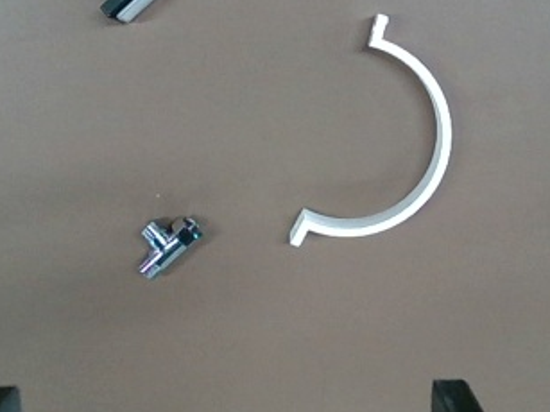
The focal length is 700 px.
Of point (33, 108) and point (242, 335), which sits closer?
point (33, 108)

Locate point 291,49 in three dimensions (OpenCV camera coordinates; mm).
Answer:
(13, -125, 543)

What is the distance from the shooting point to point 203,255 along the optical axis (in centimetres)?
58.7

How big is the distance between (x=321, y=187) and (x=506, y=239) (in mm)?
158

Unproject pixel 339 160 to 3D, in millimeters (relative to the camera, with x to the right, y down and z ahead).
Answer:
(52, -38, 564)

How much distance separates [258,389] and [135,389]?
10.7cm

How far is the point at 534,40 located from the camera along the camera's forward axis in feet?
1.759

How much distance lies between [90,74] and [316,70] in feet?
0.597

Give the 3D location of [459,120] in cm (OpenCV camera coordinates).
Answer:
(14.8, -6.9, 55.3)

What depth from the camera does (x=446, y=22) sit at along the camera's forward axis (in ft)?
1.754

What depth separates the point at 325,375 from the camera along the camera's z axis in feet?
2.001

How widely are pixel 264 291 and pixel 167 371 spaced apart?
111 millimetres

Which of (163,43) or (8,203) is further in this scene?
(8,203)

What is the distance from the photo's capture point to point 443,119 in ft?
1.766

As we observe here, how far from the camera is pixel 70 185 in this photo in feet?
1.888

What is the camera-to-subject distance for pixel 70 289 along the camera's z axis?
1.960 feet

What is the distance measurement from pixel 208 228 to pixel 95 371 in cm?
16.3

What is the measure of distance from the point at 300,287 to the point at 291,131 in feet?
0.433

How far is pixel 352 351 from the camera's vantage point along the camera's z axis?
604 millimetres

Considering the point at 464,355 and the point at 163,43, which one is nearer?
the point at 163,43

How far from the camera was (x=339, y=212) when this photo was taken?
1.884ft
